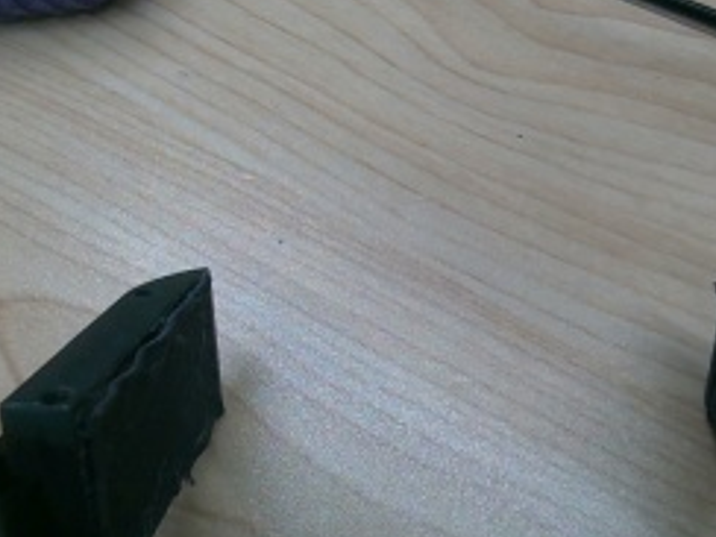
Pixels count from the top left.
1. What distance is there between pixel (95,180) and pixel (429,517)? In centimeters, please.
around 8.9 cm
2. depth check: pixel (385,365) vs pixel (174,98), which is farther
pixel (174,98)
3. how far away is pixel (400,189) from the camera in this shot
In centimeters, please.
around 12.2 cm
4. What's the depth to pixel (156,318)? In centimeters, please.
around 7.6 cm
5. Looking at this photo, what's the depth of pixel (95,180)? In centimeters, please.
around 12.8 cm
